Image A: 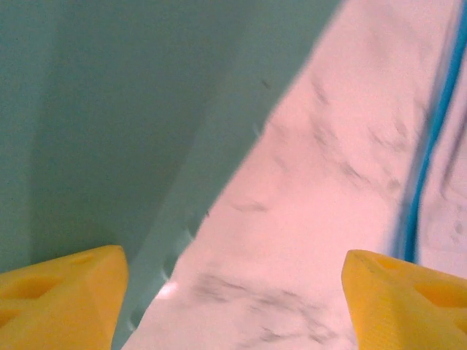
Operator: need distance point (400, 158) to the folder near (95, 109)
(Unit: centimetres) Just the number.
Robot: 18.5
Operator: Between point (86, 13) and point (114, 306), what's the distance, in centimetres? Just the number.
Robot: 8.4
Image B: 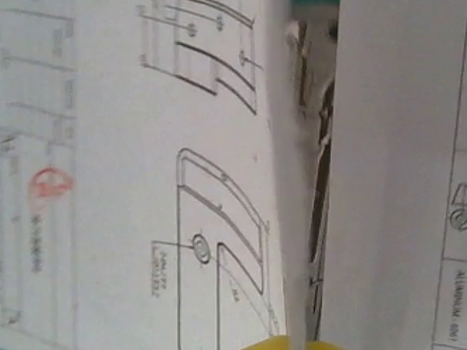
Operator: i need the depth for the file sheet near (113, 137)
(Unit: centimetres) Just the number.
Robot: 17.7
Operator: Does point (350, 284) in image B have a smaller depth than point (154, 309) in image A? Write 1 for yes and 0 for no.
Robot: 0
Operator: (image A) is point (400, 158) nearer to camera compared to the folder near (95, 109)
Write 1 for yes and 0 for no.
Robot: 0
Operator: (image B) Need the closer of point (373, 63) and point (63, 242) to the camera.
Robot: point (373, 63)
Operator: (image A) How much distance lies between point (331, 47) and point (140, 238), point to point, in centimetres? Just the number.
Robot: 11.7
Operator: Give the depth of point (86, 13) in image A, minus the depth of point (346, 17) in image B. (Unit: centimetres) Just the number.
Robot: -5.7
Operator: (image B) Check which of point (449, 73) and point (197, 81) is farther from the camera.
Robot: point (197, 81)
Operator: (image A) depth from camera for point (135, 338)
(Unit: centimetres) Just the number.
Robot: 10.3
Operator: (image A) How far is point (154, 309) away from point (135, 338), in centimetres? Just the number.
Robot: 1.2
